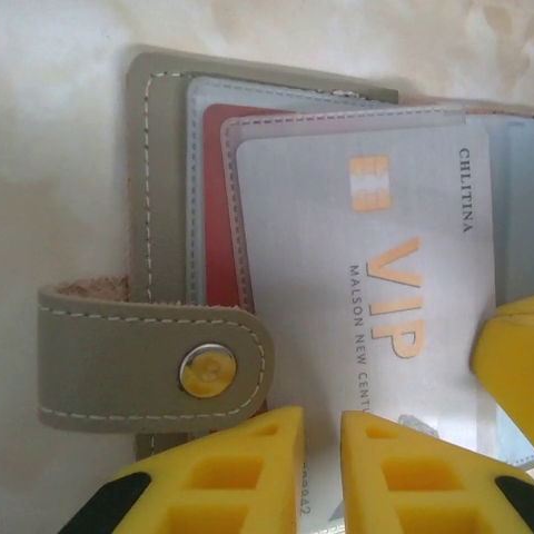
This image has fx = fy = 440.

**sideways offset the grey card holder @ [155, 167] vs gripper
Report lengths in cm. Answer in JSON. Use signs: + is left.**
{"left_cm": 3.4}

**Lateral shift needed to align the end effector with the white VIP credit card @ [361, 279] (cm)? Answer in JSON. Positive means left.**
{"left_cm": -0.8}

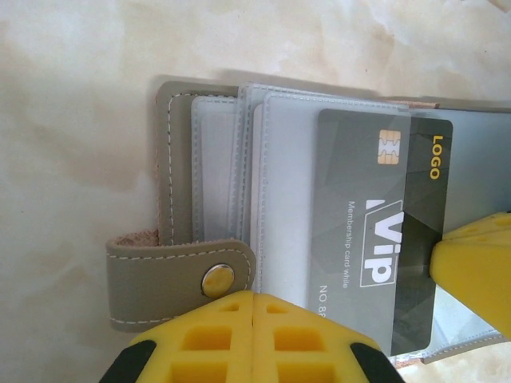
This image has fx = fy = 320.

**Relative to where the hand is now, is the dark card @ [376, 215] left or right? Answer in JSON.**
{"estimate": "right"}

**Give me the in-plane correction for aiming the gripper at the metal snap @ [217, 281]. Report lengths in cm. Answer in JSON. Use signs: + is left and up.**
{"left_cm": 0.9, "up_cm": 1.5}

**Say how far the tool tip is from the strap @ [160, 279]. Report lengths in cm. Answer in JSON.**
{"estimate_cm": 3.1}

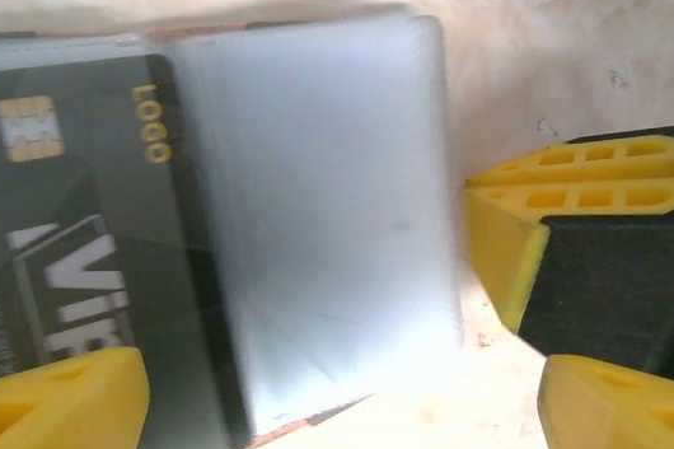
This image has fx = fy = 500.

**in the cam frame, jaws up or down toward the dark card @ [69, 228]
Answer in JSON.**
{"estimate": "up"}

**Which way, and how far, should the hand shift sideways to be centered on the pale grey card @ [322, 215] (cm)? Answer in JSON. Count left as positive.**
{"left_cm": 0.6}

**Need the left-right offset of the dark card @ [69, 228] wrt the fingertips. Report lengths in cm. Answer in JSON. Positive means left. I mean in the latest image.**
{"left_cm": 5.3}

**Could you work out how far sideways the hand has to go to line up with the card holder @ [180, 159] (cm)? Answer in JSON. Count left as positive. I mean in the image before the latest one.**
{"left_cm": 2.1}

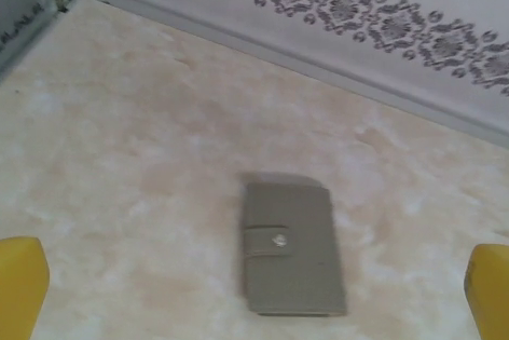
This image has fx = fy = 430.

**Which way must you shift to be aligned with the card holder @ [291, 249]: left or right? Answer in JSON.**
{"estimate": "right"}

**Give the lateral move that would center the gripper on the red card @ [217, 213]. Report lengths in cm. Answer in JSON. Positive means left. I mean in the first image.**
{"left_cm": 2.1}

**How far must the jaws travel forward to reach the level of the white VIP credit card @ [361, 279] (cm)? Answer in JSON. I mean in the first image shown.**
{"estimate_cm": 1.6}

